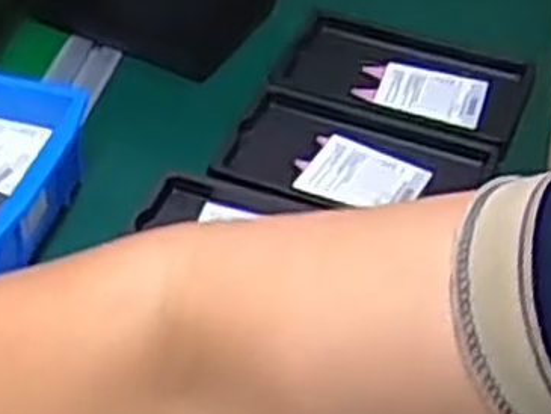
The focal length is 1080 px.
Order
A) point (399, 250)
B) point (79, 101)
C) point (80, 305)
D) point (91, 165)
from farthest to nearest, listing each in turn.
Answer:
1. point (91, 165)
2. point (79, 101)
3. point (80, 305)
4. point (399, 250)

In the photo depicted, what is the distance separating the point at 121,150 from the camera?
0.699 meters

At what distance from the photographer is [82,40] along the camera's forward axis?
0.758 metres

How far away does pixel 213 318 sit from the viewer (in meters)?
0.338

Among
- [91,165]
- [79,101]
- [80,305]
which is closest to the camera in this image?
[80,305]

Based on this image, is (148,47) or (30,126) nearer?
(30,126)

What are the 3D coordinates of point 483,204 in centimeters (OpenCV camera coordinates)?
(6.0, -0.1, 31.7)

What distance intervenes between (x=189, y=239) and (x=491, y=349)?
11.1 centimetres

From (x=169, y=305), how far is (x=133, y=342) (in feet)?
0.057

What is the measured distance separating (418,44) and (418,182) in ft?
0.455

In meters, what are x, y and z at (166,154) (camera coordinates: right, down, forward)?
(-0.071, -0.034, 0.705)

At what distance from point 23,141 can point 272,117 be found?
0.541 ft

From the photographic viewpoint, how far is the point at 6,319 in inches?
14.19

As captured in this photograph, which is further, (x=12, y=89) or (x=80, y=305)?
(x=12, y=89)

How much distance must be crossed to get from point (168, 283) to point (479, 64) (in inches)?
18.05

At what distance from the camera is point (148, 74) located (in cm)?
73.4

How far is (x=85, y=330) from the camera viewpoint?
350 mm

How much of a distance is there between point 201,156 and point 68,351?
1.213ft

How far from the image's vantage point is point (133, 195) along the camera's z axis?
0.696 meters

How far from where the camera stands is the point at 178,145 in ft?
2.331

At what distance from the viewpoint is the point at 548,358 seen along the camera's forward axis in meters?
0.290

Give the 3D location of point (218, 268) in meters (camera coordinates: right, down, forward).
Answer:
(-0.018, 0.019, 0.343)

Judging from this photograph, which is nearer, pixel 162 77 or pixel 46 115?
pixel 46 115
